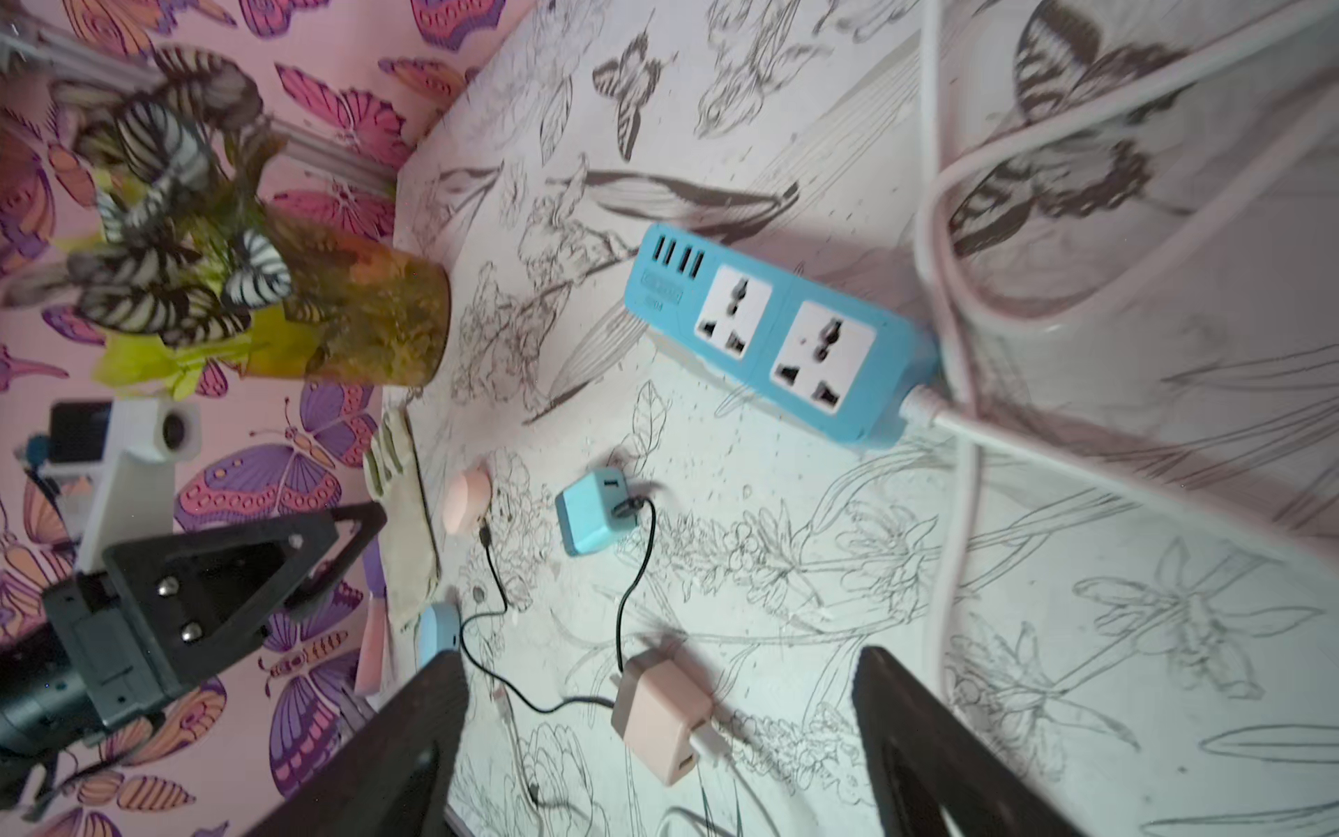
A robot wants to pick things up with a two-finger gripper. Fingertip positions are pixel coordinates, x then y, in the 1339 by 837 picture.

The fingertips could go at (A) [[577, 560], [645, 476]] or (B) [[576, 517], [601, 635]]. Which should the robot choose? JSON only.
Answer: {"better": "A", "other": "finger_hits_object"}

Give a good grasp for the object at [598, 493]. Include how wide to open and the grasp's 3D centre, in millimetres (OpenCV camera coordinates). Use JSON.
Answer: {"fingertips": [[600, 461], [626, 559]], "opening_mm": 62, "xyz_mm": [-28, 59, 301]}

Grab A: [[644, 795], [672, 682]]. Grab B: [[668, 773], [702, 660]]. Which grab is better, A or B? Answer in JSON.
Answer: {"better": "B", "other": "finger_hits_object"}

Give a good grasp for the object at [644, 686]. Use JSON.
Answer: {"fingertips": [[686, 796], [694, 644]]}

